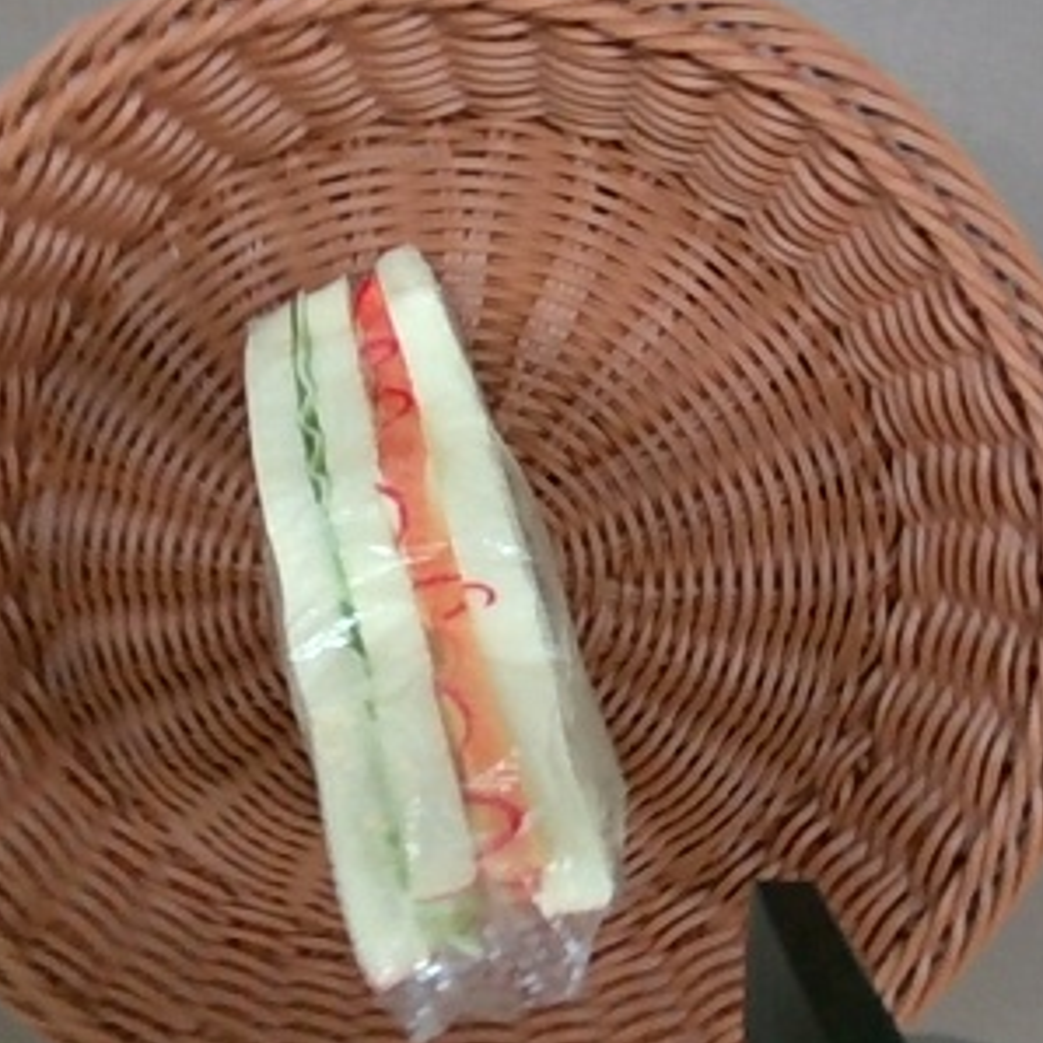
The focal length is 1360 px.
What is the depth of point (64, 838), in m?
0.349
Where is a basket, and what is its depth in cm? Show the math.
Pixel: (799, 344)
Opposite edges: (8, 1001), (906, 102)
Size in the image = sqrt((906 - 8)^2 + (1001 - 102)^2) = 1271 px
Actual size ≈ 29.0 cm
Distance from the camera = focal length * actual size / size in the image = 1360 * 29.0 / 1271 = 31.0 cm
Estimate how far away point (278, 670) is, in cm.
34.4
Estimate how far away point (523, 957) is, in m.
0.241
